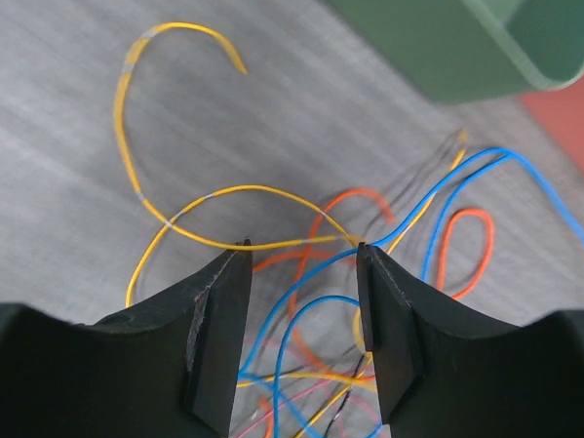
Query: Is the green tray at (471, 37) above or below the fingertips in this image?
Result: The green tray at (471, 37) appears above the fingertips in the image.
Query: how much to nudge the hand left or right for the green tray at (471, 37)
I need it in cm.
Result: For the green tray at (471, 37): 5.0 centimeters right.
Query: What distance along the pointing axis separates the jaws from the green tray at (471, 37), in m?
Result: 0.031 meters ahead.
